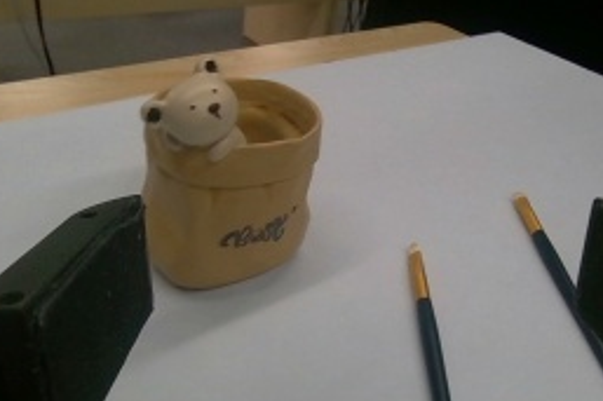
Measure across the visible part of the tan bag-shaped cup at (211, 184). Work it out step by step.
Actual size: about 7.2 cm
Edge pixels: (146, 184), (308, 184)
Size in the image = 308 - 146 = 162 px
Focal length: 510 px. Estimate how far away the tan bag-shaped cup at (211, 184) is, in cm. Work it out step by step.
Distance from the camera = focal length * actual size / size in the image = 510 * 7.2 / 162 = 22.7 cm
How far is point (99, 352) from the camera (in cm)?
8.1
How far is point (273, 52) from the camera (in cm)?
53.9
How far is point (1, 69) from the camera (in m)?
1.71
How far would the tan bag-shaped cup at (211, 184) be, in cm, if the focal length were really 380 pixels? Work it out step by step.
Distance from the camera = focal length * actual size / size in the image = 380 * 7.2 / 162 = 16.9 cm
